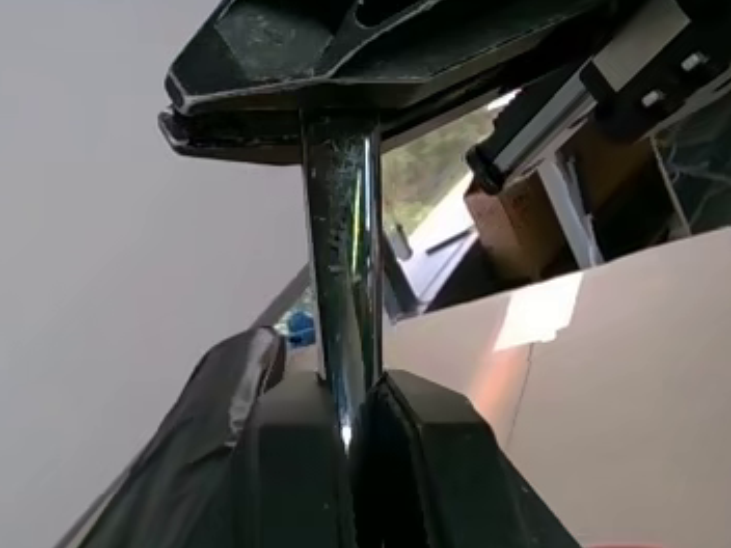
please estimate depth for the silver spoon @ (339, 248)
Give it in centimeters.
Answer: 9.8 centimeters.
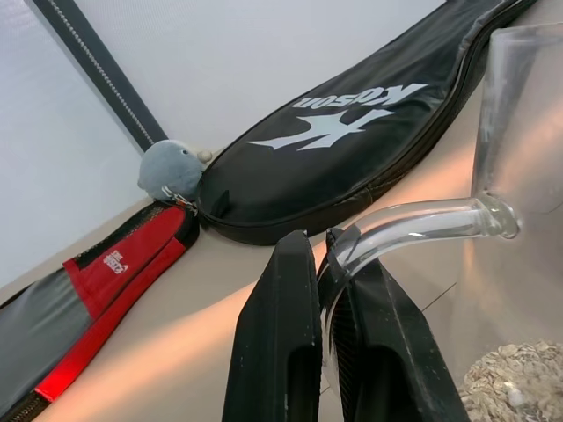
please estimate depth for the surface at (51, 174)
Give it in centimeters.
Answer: 61.0 centimeters.
